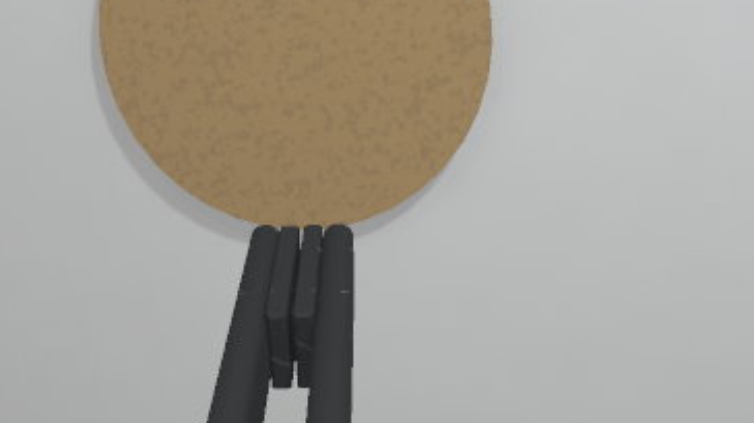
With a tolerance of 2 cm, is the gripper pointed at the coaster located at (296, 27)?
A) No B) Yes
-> B
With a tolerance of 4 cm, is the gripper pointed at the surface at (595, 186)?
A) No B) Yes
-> A
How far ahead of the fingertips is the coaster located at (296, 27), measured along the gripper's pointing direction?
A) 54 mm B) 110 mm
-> B
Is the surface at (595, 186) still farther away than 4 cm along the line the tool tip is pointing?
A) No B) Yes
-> B
